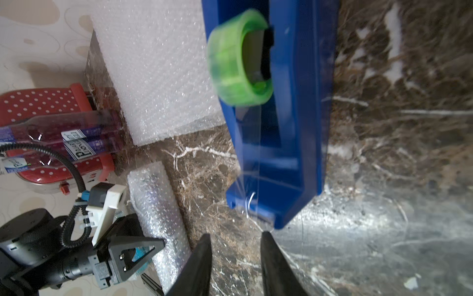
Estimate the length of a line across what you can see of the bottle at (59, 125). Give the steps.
Physical span ≈ 5.3 cm
Endpoints: (58, 114), (61, 141)
Span in the image = √((61 − 58)² + (141 − 114)²) = 27 px
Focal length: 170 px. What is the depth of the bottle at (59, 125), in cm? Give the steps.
Distance from the camera = focal length × physical span / span in the image = 170 × 5.3 / 27 = 33.4 cm
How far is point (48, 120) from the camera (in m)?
0.322
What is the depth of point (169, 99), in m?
0.248
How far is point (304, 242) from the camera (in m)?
0.167
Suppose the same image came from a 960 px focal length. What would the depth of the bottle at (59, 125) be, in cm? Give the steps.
Distance from the camera = focal length × physical span / span in the image = 960 × 5.3 / 27 = 188.4 cm
